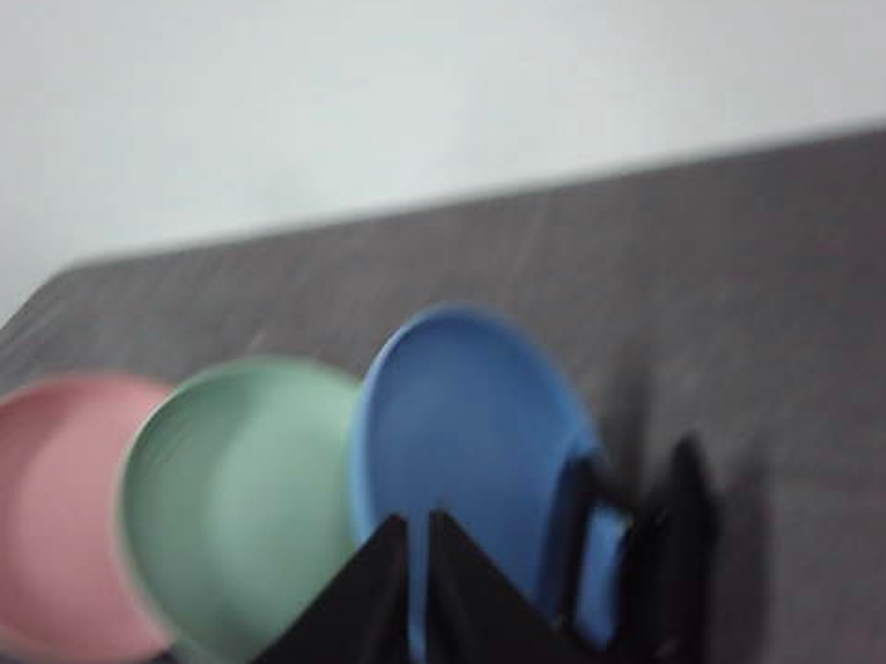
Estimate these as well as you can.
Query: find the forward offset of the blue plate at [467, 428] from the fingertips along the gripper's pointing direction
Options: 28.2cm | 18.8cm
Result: 28.2cm
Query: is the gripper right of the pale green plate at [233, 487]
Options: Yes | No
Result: Yes
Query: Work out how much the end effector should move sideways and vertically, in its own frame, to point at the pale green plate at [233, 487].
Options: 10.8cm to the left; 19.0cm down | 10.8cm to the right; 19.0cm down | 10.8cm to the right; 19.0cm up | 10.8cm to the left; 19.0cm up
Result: 10.8cm to the left; 19.0cm down
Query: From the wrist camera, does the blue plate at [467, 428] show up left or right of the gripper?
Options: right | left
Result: right
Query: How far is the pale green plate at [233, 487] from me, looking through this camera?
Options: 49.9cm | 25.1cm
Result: 49.9cm
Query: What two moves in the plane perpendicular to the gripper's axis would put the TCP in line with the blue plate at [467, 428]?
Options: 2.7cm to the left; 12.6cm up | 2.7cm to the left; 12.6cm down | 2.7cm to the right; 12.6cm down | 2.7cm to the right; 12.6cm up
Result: 2.7cm to the right; 12.6cm down
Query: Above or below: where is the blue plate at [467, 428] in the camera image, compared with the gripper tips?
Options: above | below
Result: above
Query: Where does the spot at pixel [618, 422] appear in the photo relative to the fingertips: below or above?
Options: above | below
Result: above
